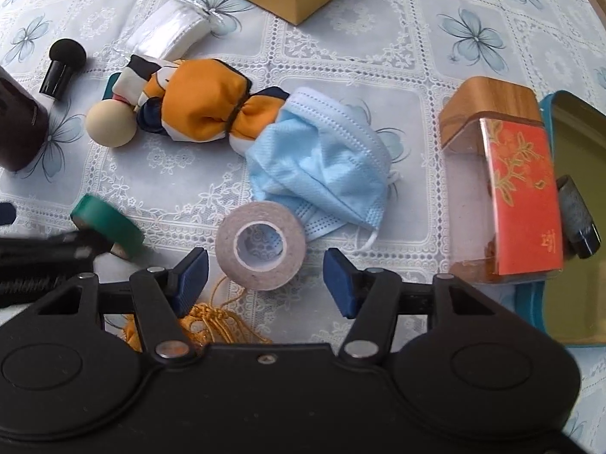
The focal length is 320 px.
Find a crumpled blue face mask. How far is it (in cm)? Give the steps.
Pixel: (321, 158)
Opposite edges: (269, 125), (384, 212)
Apparent size = √((384 - 269)² + (212 - 125)²) = 144 px
Physical size ≈ 8.5 cm
Depth = focal length × physical size / apparent size = 320 × 8.5 / 144 = 18.9 cm
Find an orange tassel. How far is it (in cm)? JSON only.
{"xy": [218, 324], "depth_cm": 16.7}
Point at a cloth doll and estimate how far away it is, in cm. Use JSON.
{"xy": [197, 102], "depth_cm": 18.7}
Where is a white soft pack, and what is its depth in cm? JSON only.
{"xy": [171, 25], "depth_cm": 23.1}
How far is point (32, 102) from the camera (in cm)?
22.4
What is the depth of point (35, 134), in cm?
22.8
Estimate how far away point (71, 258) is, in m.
0.113
